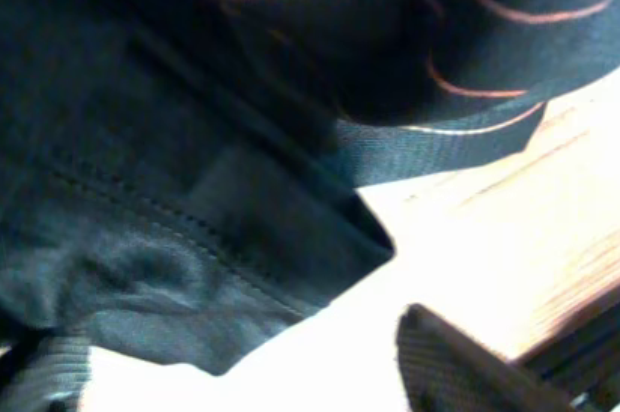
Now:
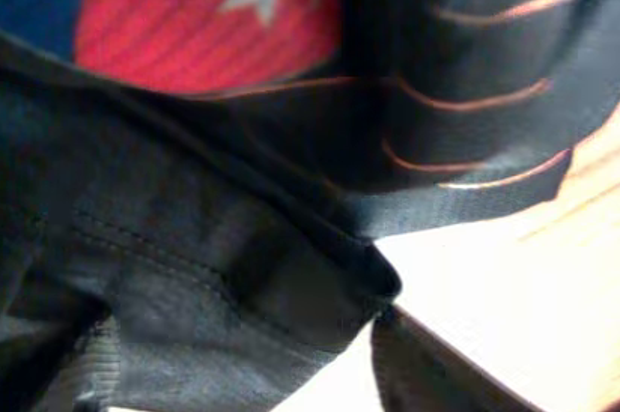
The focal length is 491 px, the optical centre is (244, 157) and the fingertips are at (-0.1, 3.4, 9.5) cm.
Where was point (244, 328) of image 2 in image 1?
[232, 281]
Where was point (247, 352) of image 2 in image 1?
[232, 304]
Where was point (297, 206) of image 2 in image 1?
[289, 146]
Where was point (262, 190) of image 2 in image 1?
[250, 126]
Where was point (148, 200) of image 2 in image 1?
[132, 136]
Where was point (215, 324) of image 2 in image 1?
[200, 277]
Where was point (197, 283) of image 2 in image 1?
[182, 238]
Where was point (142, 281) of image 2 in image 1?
[121, 227]
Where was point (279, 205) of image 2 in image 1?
[269, 146]
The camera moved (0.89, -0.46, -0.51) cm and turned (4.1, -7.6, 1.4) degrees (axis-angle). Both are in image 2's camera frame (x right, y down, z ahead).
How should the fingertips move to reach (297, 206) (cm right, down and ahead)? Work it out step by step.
In image 1: (289, 146)
Lens distortion: small
Corrected for the turn = (289, 146) rotated by (-4.1, 7.6, -1.4) degrees = (356, 179)
Parallax in x = 356 - 297 = 59 px
Pixels from centre = 356 - 244 = 112 px
Depth = (focal length * move right - pixels from centre * move ahead) / parallax = (491 * 0.89 - 112 * (-0.51)) / 59 = (436.99 - (-57.12)) / 59 = 494.11 / 59 = 8.4 cm
Right of the camera = (x - centre x) * depth / focal length = (297 - 244) * 8.4 / 491 = 0.9 cm
Down from the camera = (y - centre y) * depth / focal length = (206 - 157) * 8.4 / 491 = 0.8 cm
From the fingertips = (right, down, depth) - fingertips = (0.9, 0.8, 8.4) - (-0.1, 3.4, 9.5) = (1.0, -2.6, -1.1) cm
If I closed now, would that point be between the fingertips? no
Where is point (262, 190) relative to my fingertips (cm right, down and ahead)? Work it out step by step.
In image 1: (250, 126)
Lens distortion: small
Corrected for the turn = (250, 126) rotated by (-4.1, 7.6, -1.4) degrees = (315, 160)
Parallax in x = 315 - 262 = 53 px
Pixels from centre = 315 - 244 = 71 px
Depth = (focal length * move right - pixels from centre * move ahead) / parallax = (491 * 0.89 - 71 * (-0.51)) / 53 = (436.99 - (-36.21)) / 53 = 473.2 / 53 = 8.9 cm
Right of the camera = (x - centre x) * depth / focal length = (262 - 244) * 8.9 / 491 = 0.3 cm
Down from the camera = (y - centre y) * depth / focal length = (190 - 157) * 8.9 / 491 = 0.6 cm
From the fingertips = (right, down, depth) - fingertips = (0.3, 0.6, 8.9) - (-0.1, 3.4, 9.5) = (0.4, -2.8, -0.6) cm
If I closed now, would that point be between the fingertips? no
